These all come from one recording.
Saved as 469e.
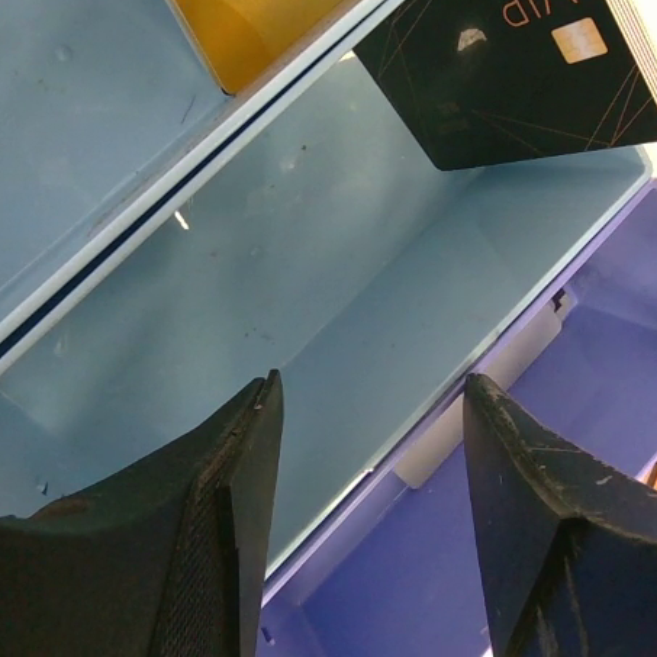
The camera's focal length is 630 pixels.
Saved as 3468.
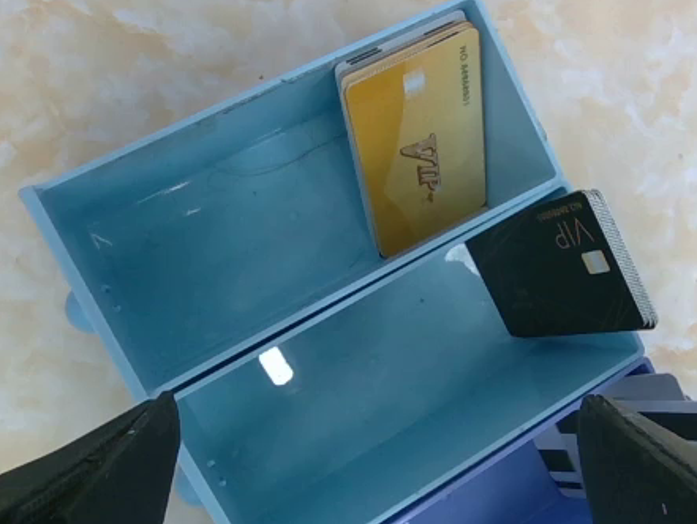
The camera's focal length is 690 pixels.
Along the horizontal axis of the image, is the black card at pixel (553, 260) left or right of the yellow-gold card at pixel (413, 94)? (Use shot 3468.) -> right
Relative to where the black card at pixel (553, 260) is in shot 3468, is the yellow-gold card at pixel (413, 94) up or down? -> up
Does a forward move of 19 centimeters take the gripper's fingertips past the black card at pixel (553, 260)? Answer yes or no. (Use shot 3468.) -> yes
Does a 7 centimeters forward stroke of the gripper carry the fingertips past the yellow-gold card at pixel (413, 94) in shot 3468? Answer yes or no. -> no
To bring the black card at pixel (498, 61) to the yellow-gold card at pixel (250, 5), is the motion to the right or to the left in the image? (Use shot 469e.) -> left
